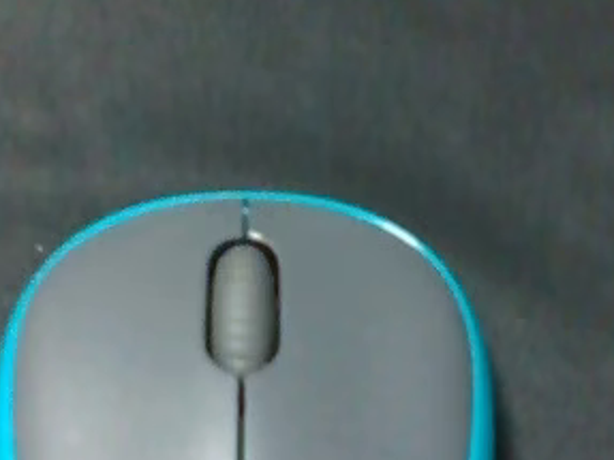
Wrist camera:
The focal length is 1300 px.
Q: In terms of depth, which comes first from the camera: point (443,244) or point (161,270)?
A: point (161,270)
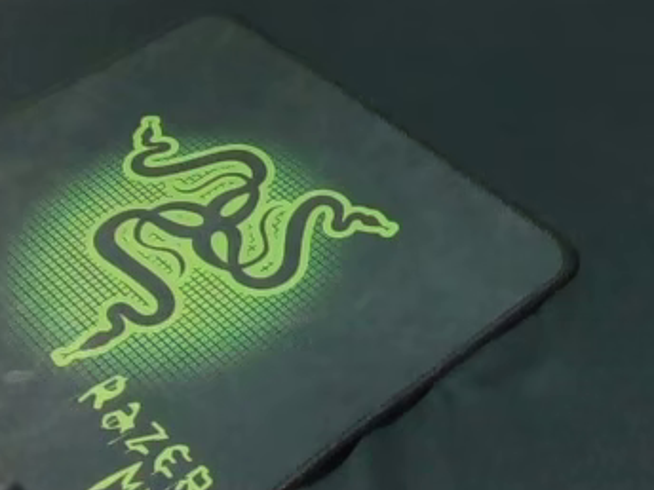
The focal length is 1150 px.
Q: In terms of depth, which comes first from the camera: point (253,145) or point (38,407)?
A: point (38,407)
